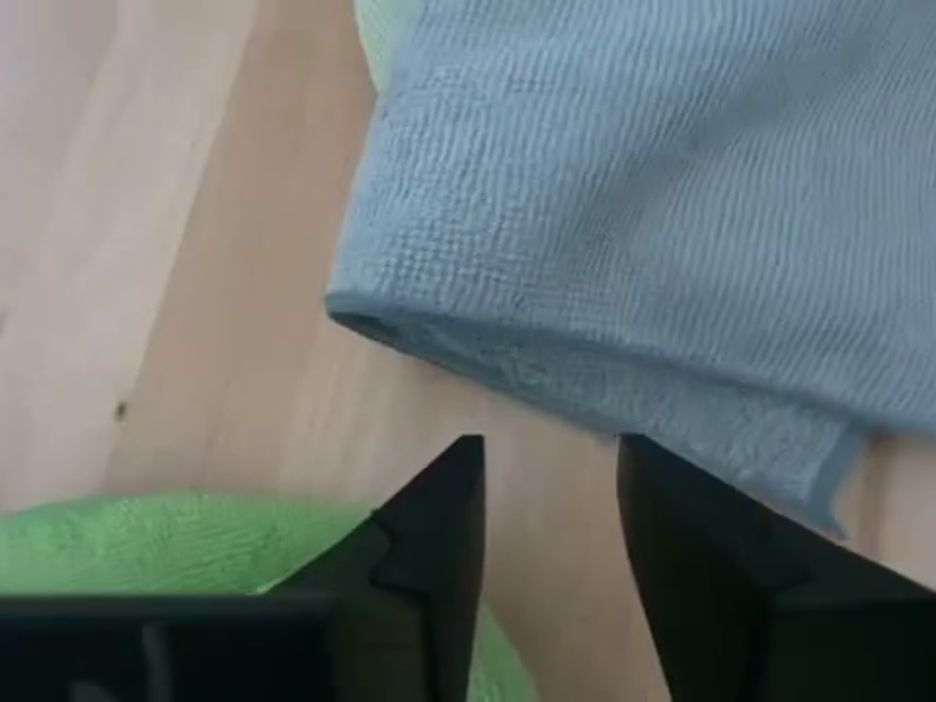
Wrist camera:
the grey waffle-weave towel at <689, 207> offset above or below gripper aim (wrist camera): up 4 cm
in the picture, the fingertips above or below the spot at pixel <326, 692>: above
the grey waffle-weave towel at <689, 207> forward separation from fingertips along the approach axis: 4 cm
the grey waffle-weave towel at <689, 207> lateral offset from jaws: right 3 cm
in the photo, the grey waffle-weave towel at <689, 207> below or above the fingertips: above
